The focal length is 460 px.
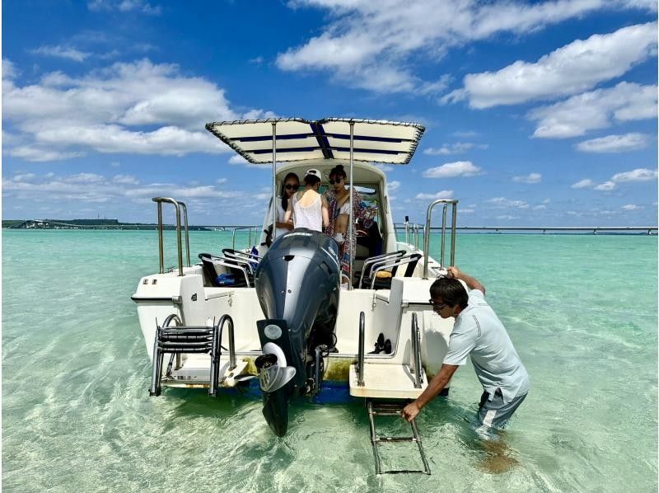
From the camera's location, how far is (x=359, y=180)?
760 centimetres

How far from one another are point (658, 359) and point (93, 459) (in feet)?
23.3

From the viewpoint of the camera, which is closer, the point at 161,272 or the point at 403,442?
the point at 403,442

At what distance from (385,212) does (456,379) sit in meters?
3.00

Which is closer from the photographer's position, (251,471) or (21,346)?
(251,471)

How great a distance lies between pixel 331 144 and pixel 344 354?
346cm

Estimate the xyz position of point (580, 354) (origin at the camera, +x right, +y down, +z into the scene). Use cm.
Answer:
(366, 157, 667)

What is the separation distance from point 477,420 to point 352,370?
1.03 m

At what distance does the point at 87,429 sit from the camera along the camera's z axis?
3992mm

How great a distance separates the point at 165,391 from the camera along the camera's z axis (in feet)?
15.5

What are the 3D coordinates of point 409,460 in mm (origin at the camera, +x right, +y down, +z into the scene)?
(597, 1589, 3398)

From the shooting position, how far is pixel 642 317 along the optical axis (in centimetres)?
938

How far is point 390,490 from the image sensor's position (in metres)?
3.04

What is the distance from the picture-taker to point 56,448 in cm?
365

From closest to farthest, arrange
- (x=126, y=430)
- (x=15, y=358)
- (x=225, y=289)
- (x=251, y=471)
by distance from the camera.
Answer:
(x=251, y=471) → (x=126, y=430) → (x=225, y=289) → (x=15, y=358)

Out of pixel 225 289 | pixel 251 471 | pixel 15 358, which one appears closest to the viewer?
pixel 251 471

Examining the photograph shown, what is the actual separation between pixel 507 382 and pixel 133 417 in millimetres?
3281

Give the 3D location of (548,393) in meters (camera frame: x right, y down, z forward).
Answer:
(2.43, 1.64, 5.09)

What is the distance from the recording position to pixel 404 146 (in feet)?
20.6

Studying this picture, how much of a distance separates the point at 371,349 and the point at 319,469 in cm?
149

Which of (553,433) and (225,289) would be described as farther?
(225,289)

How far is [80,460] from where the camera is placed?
3457 millimetres

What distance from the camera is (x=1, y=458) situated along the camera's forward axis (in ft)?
11.4
